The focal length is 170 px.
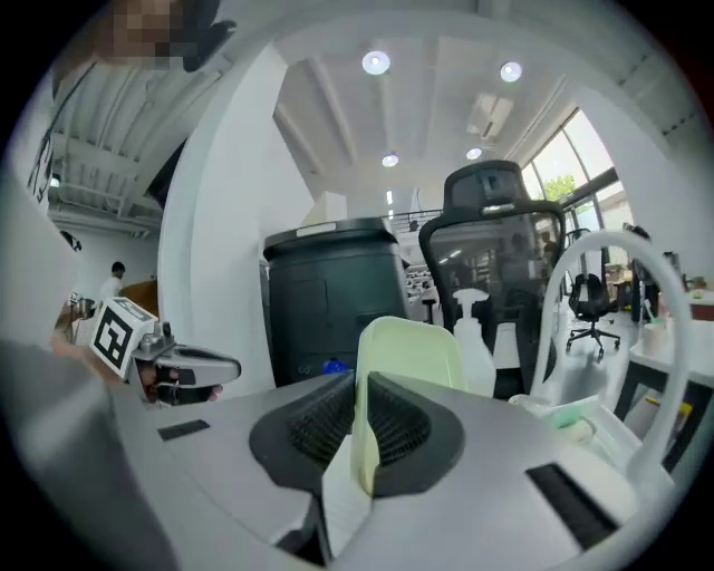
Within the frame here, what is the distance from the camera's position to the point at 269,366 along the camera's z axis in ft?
1.686

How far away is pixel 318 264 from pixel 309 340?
0.874 feet

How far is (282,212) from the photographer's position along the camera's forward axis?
2197 millimetres

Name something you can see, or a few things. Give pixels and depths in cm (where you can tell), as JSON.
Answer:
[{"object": "thin pale yellow-green dish", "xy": [409, 356]}, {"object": "office chair", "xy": [491, 279], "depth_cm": 49.1}]

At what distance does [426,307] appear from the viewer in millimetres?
859

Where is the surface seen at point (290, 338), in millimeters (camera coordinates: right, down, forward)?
(-255, 182, 585)

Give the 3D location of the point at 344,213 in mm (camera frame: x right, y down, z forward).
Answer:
(-173, -843, 1784)

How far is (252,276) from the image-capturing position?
495mm

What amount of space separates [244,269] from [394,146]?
21.000 feet

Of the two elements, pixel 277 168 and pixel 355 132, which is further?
pixel 355 132

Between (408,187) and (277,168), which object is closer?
(277,168)

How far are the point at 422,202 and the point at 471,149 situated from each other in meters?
2.490

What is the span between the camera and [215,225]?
0.362 metres

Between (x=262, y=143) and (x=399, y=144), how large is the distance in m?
5.980

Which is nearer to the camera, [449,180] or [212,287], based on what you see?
[212,287]

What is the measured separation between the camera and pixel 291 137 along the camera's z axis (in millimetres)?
4022

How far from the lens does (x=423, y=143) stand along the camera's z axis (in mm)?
4322

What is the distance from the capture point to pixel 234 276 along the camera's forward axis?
427 mm
